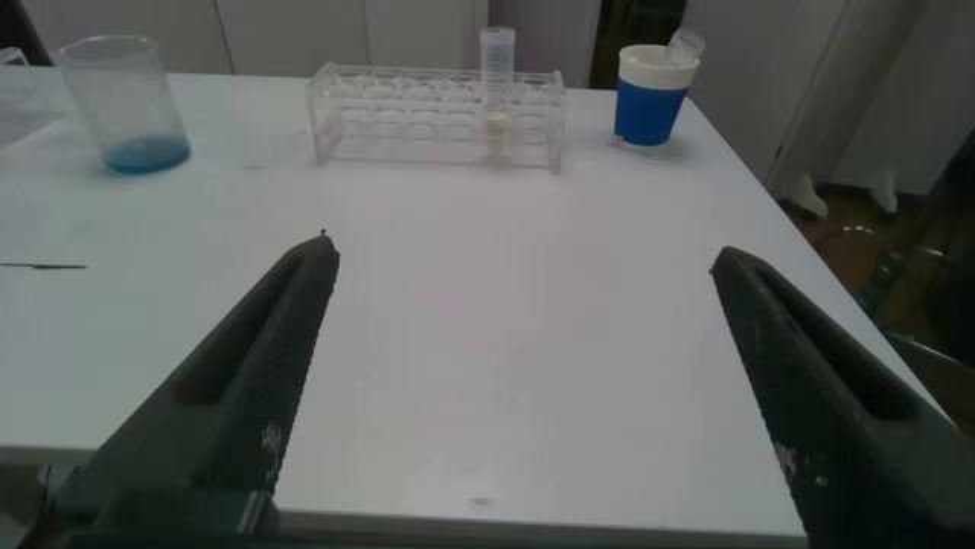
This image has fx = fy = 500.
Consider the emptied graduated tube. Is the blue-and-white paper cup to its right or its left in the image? right
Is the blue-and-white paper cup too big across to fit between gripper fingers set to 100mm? no
